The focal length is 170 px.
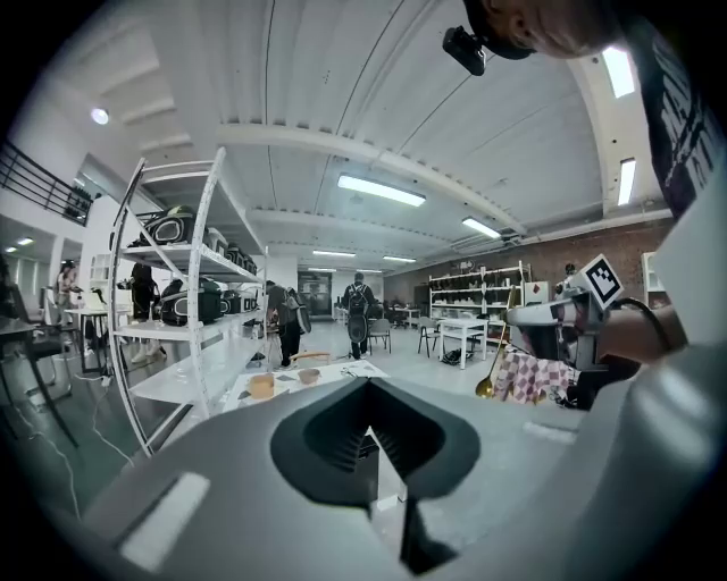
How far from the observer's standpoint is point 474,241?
3928mm

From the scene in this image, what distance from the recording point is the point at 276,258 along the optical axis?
5.136m

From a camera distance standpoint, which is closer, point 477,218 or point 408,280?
point 477,218

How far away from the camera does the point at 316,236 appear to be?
14.271 ft

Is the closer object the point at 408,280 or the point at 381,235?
the point at 381,235

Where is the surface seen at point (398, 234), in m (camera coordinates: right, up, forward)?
(0.820, 1.388, 3.962)

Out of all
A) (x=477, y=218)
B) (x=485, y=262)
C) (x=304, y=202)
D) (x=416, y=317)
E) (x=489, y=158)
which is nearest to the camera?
(x=489, y=158)

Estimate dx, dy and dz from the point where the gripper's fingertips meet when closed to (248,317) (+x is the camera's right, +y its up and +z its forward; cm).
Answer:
(-110.6, -18.7, 133.1)

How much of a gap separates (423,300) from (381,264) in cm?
168.1

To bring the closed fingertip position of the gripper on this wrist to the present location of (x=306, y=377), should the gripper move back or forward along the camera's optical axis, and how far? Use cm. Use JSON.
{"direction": "forward", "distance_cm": 68.5}

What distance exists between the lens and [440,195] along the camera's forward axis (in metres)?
2.467

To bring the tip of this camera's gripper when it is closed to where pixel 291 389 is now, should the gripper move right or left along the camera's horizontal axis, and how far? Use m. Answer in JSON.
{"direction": "left", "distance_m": 0.345}

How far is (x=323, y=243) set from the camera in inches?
190.39

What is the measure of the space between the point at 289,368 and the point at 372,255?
375.5 centimetres

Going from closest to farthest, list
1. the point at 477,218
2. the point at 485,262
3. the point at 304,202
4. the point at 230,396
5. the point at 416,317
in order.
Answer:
the point at 230,396
the point at 304,202
the point at 477,218
the point at 485,262
the point at 416,317

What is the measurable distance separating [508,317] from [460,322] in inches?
116.43

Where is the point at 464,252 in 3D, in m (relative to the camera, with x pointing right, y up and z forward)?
(2.864, 1.132, 4.448)

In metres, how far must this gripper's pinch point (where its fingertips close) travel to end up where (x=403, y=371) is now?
2.824

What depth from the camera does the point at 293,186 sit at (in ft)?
7.434

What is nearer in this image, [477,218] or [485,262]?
[477,218]

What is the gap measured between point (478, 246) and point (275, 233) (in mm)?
5328

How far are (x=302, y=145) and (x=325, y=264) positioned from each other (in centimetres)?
381.5

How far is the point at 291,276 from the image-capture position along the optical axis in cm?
529.4

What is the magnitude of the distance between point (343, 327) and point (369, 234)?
113.63 inches

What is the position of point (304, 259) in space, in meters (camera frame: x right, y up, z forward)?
(-1.818, 1.008, 5.080)

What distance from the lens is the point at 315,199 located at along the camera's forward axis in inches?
104.64

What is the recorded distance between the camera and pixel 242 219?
1160 mm
